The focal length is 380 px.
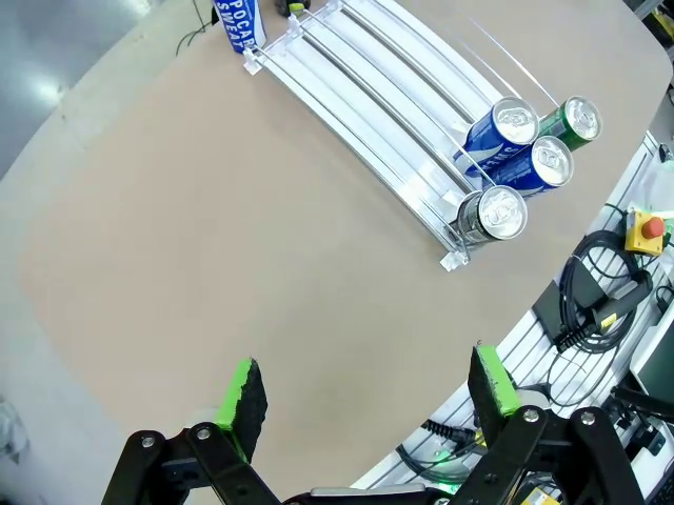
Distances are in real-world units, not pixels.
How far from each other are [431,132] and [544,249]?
0.222m

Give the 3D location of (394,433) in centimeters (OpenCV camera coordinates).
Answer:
(7.5, 23.0, 45.5)

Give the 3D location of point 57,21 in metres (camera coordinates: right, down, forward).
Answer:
(-1.535, -1.293, 1.380)

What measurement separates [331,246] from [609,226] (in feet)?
1.888

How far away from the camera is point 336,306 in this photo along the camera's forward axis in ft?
1.508

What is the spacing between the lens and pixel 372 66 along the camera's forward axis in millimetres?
466

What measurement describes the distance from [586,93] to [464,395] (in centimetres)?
54.5

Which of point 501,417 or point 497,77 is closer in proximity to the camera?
point 501,417

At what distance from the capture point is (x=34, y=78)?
136.1 cm

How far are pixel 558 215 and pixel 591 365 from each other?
0.359 m

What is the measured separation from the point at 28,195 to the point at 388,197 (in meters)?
1.735

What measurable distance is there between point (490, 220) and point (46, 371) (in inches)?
69.43

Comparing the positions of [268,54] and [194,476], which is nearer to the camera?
[194,476]

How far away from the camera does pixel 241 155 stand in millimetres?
463

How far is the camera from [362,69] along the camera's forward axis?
46.5 centimetres

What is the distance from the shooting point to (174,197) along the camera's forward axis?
0.460m

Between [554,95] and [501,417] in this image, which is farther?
[554,95]

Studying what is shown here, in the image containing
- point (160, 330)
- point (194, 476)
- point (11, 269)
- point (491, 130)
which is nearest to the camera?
point (194, 476)

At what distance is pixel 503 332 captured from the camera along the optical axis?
0.463m

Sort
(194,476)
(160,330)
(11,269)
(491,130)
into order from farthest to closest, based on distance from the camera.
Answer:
(11,269), (160,330), (491,130), (194,476)

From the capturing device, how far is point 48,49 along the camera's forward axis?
1.371 metres

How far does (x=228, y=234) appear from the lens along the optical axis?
0.460 metres

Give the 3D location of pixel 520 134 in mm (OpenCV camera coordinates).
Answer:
(177, -118, 326)
